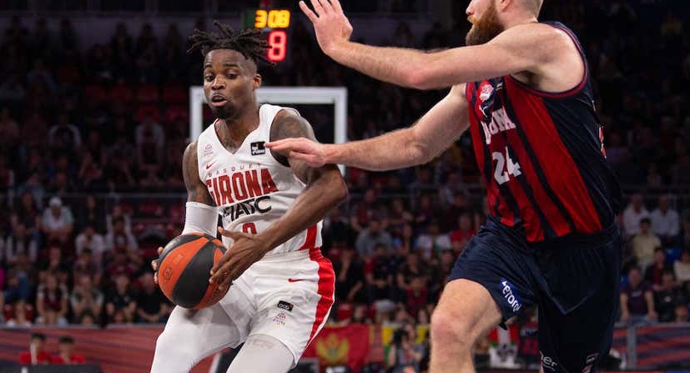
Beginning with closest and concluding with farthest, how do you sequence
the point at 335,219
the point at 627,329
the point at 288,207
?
the point at 288,207, the point at 627,329, the point at 335,219

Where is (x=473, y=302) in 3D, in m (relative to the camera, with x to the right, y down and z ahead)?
(0.57, 0.52, 5.47)

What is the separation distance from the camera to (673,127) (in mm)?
22421

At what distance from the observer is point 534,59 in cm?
544

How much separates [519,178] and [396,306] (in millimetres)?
11622

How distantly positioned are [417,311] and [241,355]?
35.8ft

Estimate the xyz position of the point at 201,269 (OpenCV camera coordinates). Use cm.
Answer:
(-72, 42, 626)

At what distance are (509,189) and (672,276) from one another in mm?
12562

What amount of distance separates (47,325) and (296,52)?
8.52 meters

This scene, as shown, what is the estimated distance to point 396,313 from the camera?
17061 mm

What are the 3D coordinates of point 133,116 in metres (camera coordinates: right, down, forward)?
(-3.84, -1.27, 22.59)

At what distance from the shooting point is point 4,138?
70.5ft

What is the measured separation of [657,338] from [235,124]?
10.4 meters

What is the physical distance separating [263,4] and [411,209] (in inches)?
189

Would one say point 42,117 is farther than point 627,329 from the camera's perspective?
Yes

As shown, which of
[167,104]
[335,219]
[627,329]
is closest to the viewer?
[627,329]

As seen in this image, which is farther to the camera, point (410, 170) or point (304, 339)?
point (410, 170)

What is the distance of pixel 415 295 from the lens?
17.4m

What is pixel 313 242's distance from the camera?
6.97m

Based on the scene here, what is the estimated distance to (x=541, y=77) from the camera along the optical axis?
18.3 feet

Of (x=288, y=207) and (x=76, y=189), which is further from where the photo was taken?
(x=76, y=189)

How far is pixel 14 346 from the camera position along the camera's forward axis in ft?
52.9

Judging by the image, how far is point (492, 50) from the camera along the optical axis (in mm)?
5287
